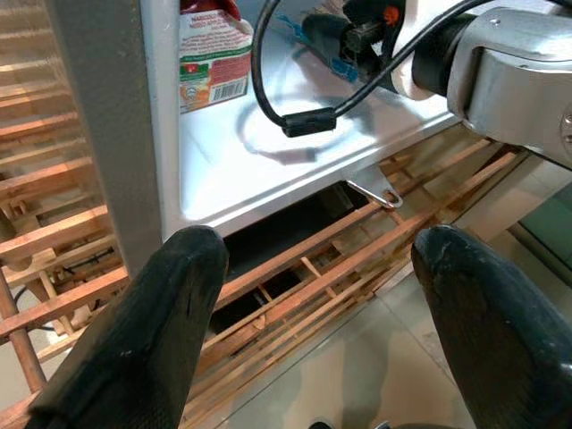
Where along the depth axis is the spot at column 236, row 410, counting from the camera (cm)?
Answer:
Looks like 77.5 centimetres.
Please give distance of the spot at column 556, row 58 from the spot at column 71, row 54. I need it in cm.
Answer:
I'd say 18.9 centimetres.
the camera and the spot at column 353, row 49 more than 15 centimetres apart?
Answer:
Yes.
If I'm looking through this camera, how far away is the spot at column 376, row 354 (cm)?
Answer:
Roughly 87.9 centimetres from the viewpoint.
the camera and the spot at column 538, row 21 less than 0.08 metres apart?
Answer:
No.
